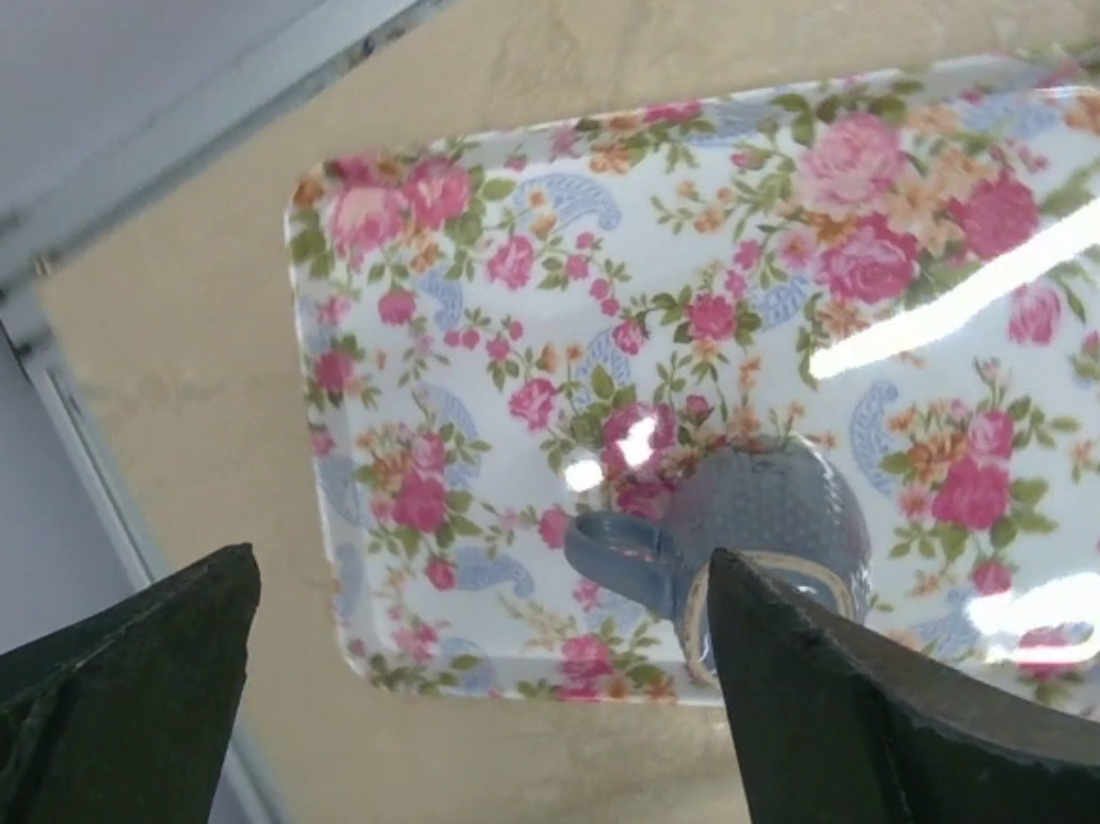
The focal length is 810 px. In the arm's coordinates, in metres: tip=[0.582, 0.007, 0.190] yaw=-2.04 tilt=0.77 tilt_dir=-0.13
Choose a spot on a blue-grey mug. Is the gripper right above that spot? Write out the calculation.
Blue-grey mug: at (765, 504)
Spot straight below the gripper: (634, 440)
Error right in the picture ≈ 0.048 m
Error up in the picture ≈ -0.009 m
Picture right, in the arm's axes = (cos(yaw), sin(yaw)) = (cos(-2.04), sin(-2.04)) = (-0.452, -0.892)
Picture up, in the arm's axes = (-sin(yaw), cos(yaw)) = (0.892, -0.452)
Move = error right × picture right + error up × picture up = 0.048 × (-0.452, -0.892) + (-0.009) × (0.892, -0.452) = (-0.030, -0.039) m
New position = tip + move = (0.582, 0.007) + (-0.030, -0.039) = (0.552, -0.032) m
Length of the move = √((-0.030)² + (-0.039)²) = 0.049 m
Lined up (within 0.02 m)? 0.049 ≥ 0.02, so no
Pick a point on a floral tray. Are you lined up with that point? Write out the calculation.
Floral tray: at (855, 261)
Spot straight below the gripper: (634, 440)
Error right in the picture ≈ 0.074 m
Error up in the picture ≈ 0.064 m
Picture right, in the arm's axes = (cos(yaw), sin(yaw)) = (cos(-2.04), sin(-2.04)) = (-0.452, -0.892)
Picture up, in the arm's axes = (-sin(yaw), cos(yaw)) = (0.892, -0.452)
Move = error right × picture right + error up × picture up = 0.074 × (-0.452, -0.892) + 0.064 × (0.892, -0.452) = (0.024, -0.095) m
New position = tip + move = (0.582, 0.007) + (0.024, -0.095) = (0.606, -0.088) m
Length of the move = √(0.024² + (-0.095)²) = 0.098 m
Lined up (within 0.02 m)? 0.098 ≥ 0.02, so no
